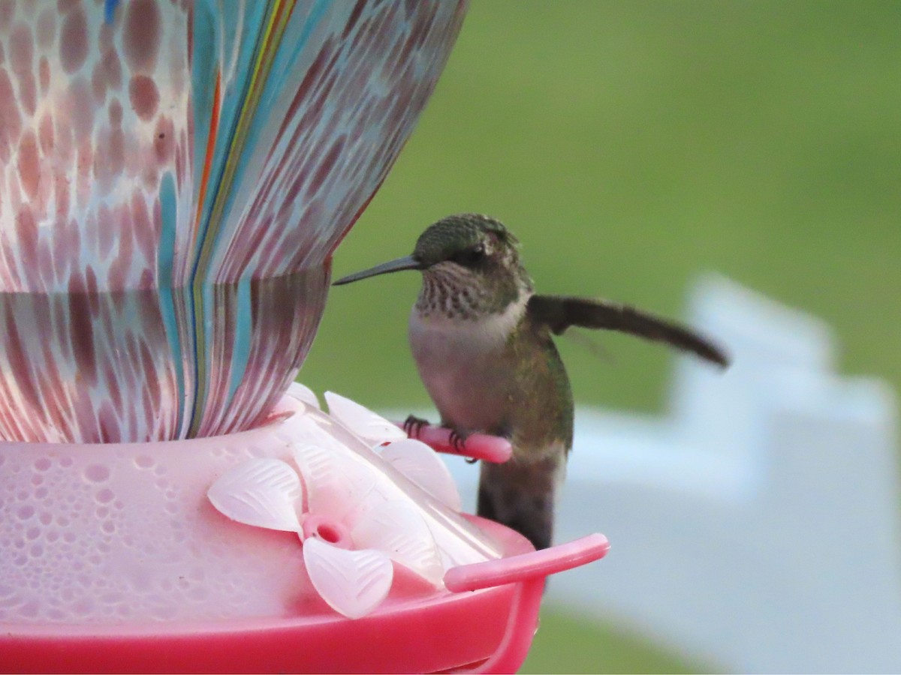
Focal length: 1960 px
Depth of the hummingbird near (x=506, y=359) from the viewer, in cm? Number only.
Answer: 41.5
